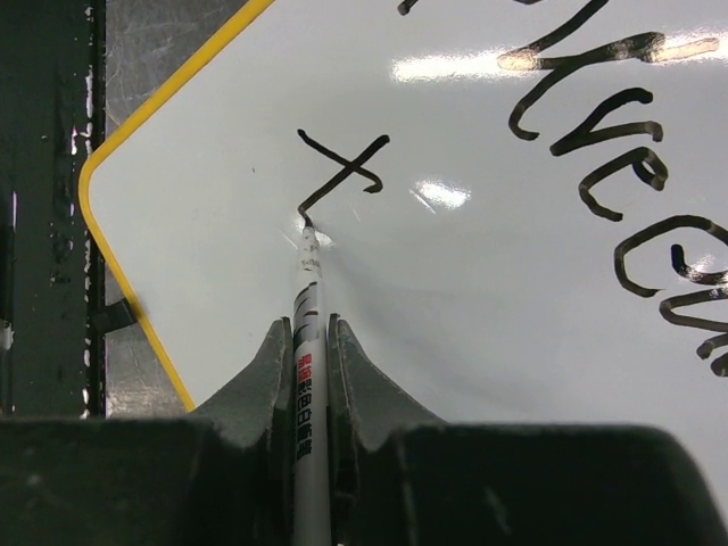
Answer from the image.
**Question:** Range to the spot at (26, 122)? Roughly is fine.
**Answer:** 25 centimeters.

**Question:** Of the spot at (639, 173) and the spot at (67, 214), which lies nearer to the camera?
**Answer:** The spot at (639, 173).

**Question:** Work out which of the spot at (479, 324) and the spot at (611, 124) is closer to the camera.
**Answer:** The spot at (611, 124).

